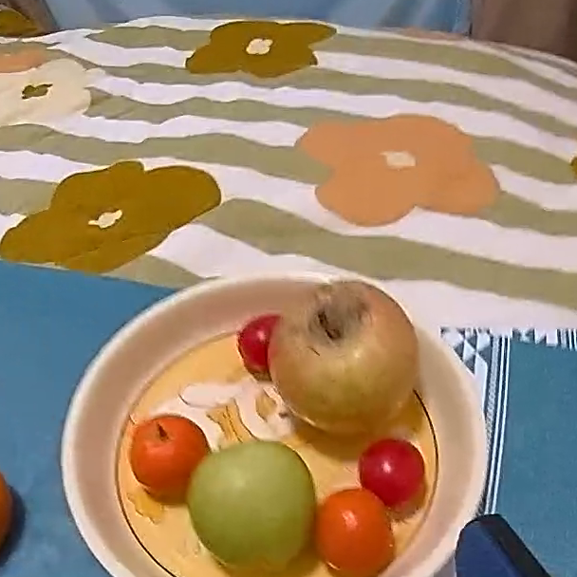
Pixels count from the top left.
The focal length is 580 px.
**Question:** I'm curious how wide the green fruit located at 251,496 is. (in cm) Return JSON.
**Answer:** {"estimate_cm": 5.2}

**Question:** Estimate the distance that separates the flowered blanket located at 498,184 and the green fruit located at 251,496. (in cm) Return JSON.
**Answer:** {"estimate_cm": 66.8}

